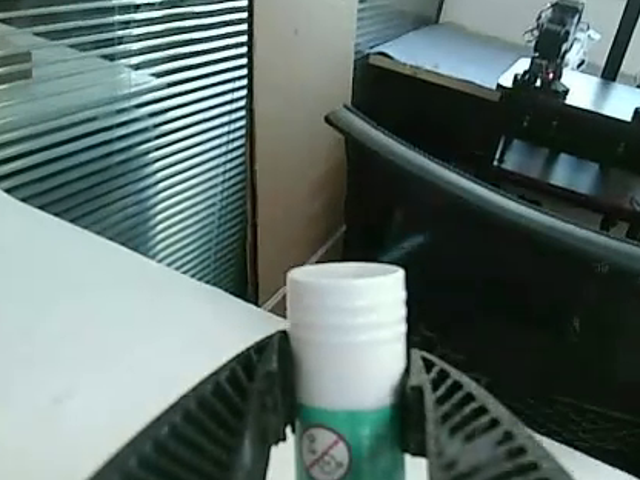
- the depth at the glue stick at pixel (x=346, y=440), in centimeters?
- 12.8 cm, roughly.
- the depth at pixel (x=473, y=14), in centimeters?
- 204.1 cm, roughly.
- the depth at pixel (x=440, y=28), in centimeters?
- 202.0 cm, roughly.
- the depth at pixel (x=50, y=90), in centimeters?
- 99.2 cm, roughly.
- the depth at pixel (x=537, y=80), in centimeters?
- 124.8 cm, roughly.
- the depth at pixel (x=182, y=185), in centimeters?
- 131.2 cm, roughly.
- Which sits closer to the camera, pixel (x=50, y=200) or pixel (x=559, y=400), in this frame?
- Pixel (x=559, y=400) is nearer the lens.
